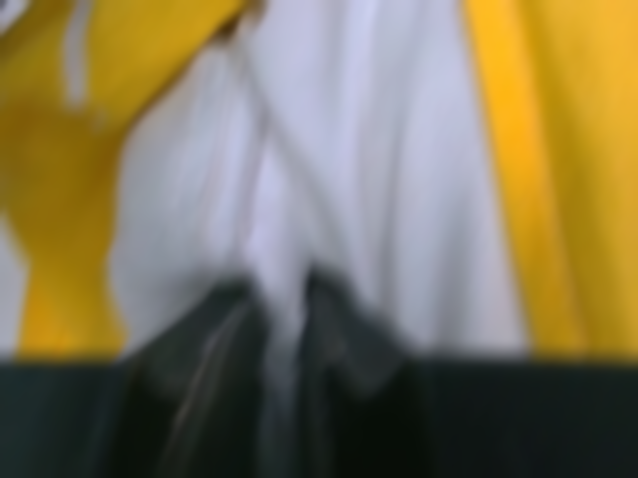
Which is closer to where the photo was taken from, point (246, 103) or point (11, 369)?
point (11, 369)

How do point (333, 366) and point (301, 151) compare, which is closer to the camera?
point (333, 366)

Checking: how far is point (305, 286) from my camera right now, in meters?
0.122 metres

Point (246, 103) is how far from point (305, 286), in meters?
0.043 metres

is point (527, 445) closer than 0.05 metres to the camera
yep

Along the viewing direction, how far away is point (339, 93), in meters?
0.121 metres

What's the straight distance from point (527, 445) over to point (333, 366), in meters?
0.047 metres

